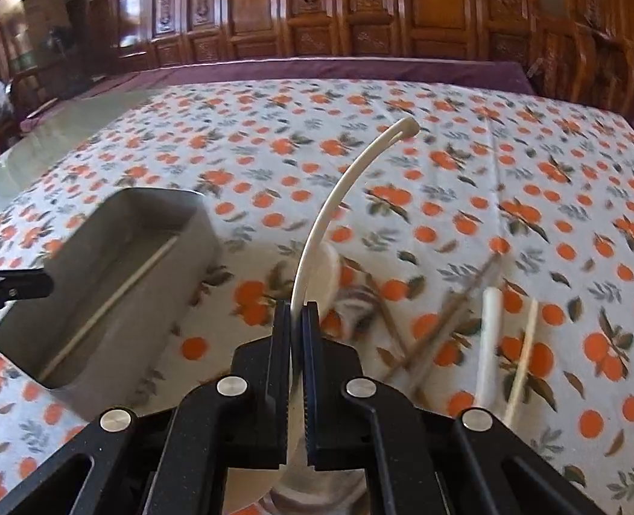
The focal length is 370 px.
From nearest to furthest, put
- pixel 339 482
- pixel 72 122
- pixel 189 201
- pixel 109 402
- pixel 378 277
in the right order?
pixel 339 482 < pixel 109 402 < pixel 378 277 < pixel 189 201 < pixel 72 122

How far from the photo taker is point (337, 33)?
1147 mm

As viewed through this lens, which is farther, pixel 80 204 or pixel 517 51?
pixel 517 51

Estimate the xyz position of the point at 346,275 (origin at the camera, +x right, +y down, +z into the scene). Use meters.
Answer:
(0.024, 0.014, 0.300)

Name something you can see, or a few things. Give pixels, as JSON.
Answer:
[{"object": "ladle", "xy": [309, 252]}]

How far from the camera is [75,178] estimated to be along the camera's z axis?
0.490m

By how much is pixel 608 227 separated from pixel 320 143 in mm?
364

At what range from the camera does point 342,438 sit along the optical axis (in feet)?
0.237

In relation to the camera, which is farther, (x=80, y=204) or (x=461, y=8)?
(x=461, y=8)

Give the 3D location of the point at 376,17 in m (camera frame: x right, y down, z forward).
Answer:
(0.218, -0.814, 1.073)

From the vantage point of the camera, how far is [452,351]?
239 millimetres

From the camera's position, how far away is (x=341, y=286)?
292 mm

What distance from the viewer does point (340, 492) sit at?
0.179 metres

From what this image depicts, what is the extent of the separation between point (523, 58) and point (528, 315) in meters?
1.127

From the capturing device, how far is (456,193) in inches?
14.25

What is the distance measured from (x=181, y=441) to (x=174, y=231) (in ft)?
1.055

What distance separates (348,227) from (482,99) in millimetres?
392

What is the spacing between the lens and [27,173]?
0.544 metres
